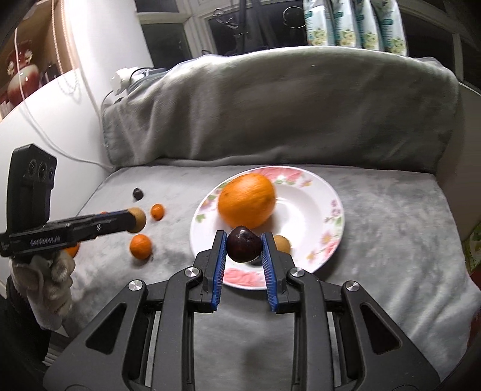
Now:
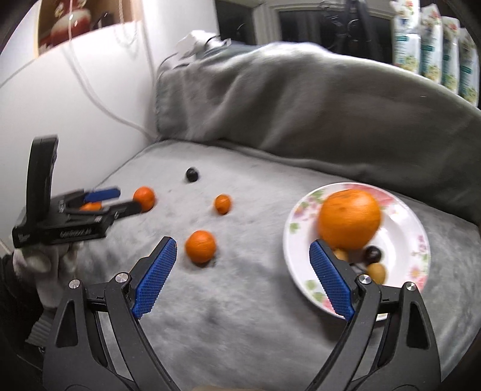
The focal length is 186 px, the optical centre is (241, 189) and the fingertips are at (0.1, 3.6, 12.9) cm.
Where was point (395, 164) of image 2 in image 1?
[307, 139]
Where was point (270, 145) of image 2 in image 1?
[195, 153]
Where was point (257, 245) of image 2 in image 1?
[182, 238]
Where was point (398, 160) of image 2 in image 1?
[309, 134]
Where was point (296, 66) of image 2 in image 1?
[193, 81]
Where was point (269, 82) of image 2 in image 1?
[177, 101]
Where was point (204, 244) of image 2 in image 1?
[139, 243]
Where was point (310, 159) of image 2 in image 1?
[230, 156]
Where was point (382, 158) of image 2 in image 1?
[294, 136]
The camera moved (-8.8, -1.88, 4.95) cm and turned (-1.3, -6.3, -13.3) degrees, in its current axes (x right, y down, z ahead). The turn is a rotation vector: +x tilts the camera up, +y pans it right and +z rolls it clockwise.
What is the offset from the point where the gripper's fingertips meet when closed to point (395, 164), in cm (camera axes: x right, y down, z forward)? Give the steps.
In image 1: (307, 139)
Lens distortion: too large to triangulate
Depth ~ 21.6 cm
Right of the camera ~ 24.2 cm
Down from the camera ~ -3.9 cm
From the fingertips = (right, down, depth) - fingertips = (24.2, -3.9, 21.6) - (0.1, 3.6, 12.9) = (24.1, -7.5, 8.7) cm
Between the fingers? no
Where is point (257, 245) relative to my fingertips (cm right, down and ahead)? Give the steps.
In image 1: (182, 238)
Lens distortion: too large to triangulate
Depth ~ 20.5 cm
Right of the camera ~ 1.8 cm
Down from the camera ~ 6.4 cm
From the fingertips = (right, down, depth) - fingertips = (1.8, 6.4, 20.5) - (0.1, 3.6, 12.9) = (1.7, 2.8, 7.6) cm
Between the fingers? no
